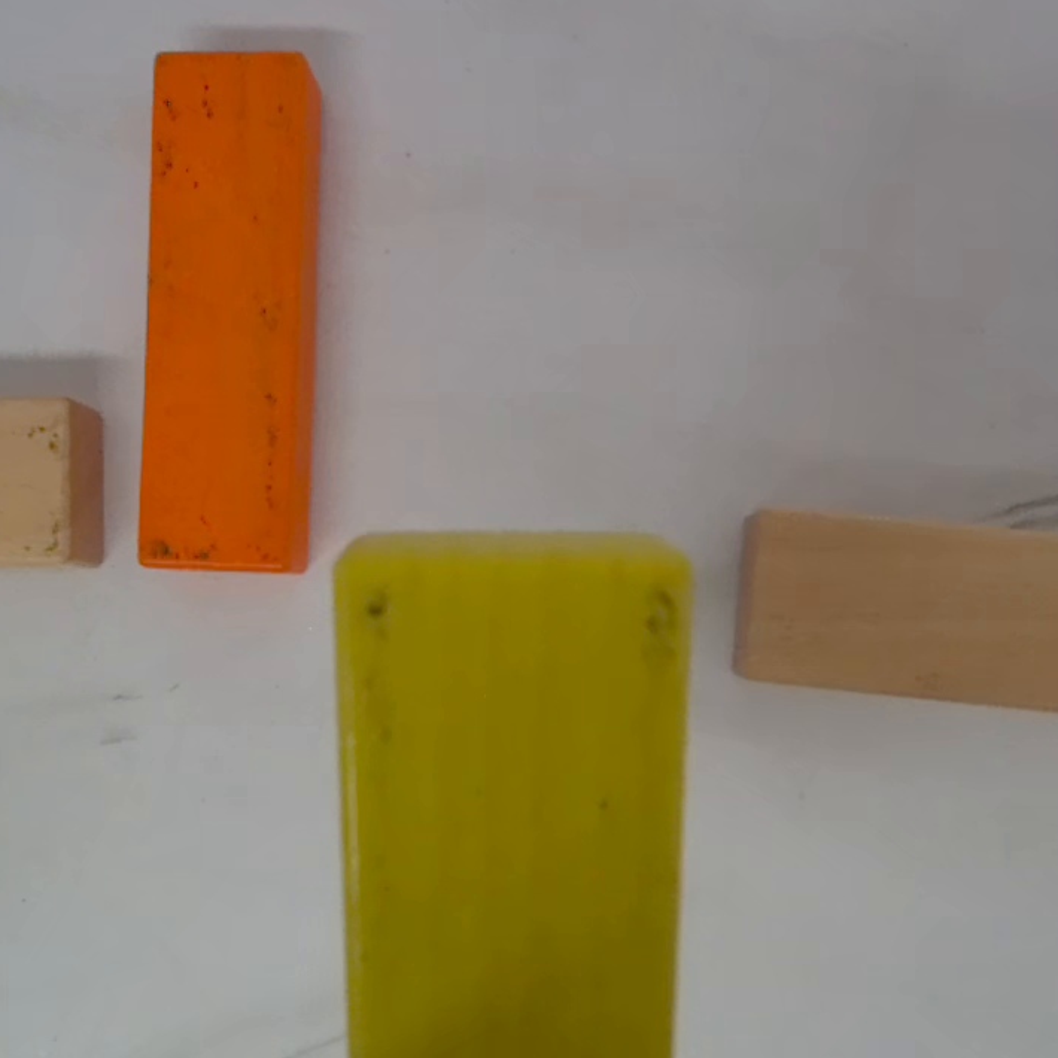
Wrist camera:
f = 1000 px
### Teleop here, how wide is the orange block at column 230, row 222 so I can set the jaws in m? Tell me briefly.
Looks like 0.030 meters.

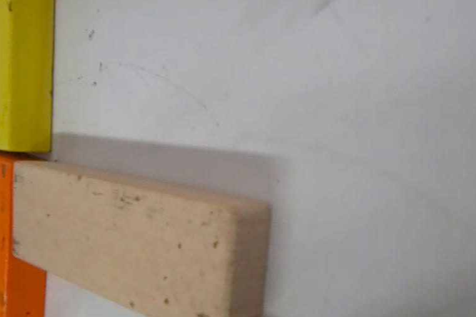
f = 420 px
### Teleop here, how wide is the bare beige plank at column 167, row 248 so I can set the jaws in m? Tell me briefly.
Looks like 0.029 meters.

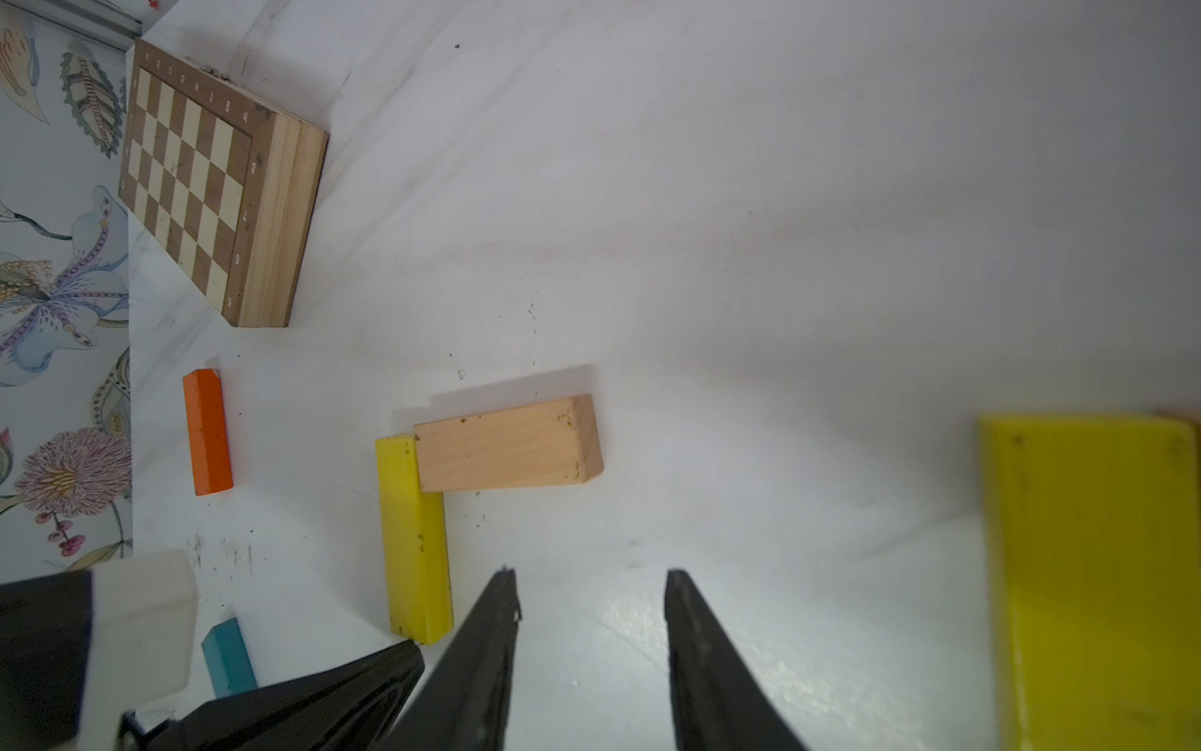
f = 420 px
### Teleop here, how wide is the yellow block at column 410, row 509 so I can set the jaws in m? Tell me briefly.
Looks like 0.031 meters.

